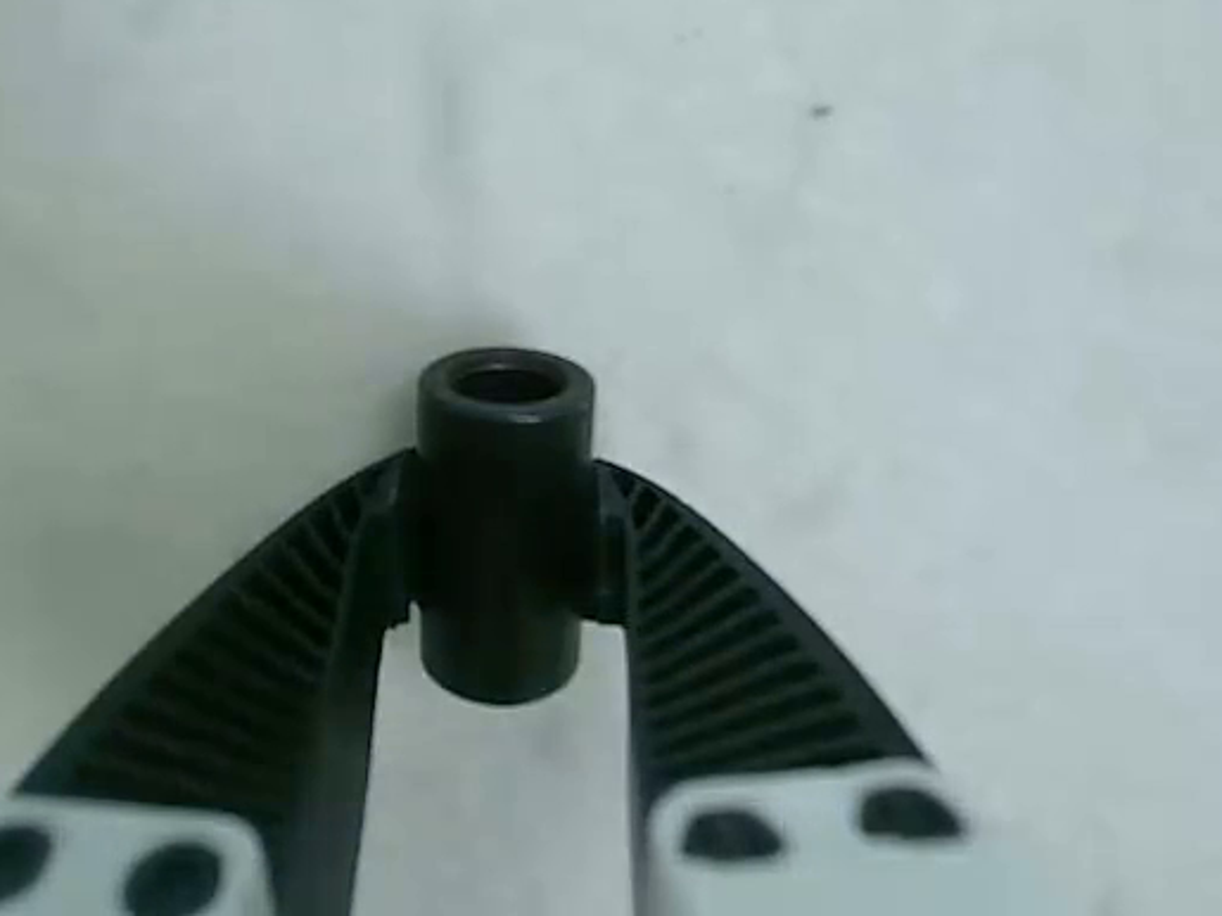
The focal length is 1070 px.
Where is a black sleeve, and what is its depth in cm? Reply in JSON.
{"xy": [511, 421], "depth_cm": 11.9}
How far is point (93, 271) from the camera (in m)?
0.140
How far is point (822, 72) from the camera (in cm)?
14.1
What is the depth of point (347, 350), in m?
0.146
